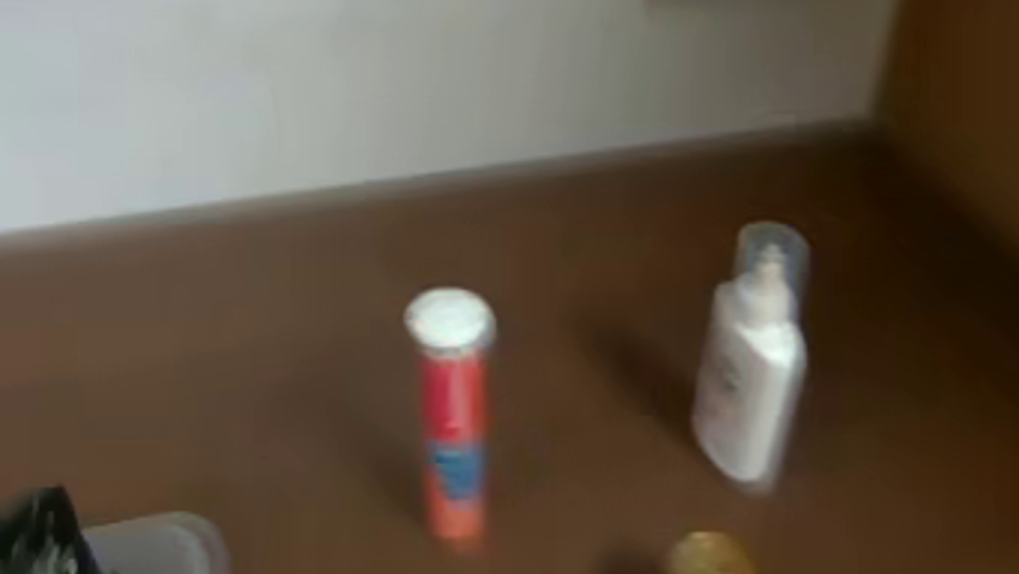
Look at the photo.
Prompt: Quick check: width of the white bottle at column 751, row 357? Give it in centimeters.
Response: It's about 5.0 cm across.

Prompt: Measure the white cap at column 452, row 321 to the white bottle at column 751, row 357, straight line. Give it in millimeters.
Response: ~156 mm

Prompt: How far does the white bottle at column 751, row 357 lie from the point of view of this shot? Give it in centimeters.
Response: 47.2 cm from the camera.

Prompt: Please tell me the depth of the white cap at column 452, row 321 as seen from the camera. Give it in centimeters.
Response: Roughly 40.7 cm.

